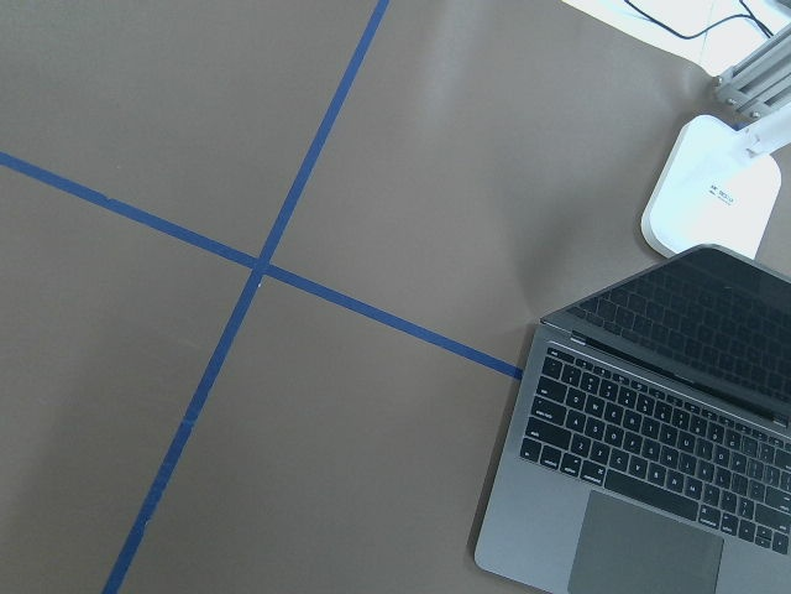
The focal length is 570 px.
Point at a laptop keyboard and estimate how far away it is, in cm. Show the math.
Position in the image: (606, 427)
Endpoints: (648, 503), (686, 401)
Apparent size = √((686 − 648)² + (503 − 401)²) = 109 px
Physical size ≈ 10.1 cm
Distance from the camera = focal length × physical size ÷ apparent size = 570 × 10.1 ÷ 109 = 52.8 cm
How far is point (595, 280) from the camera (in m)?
0.548
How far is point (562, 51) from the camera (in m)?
0.598
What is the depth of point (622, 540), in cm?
49.1
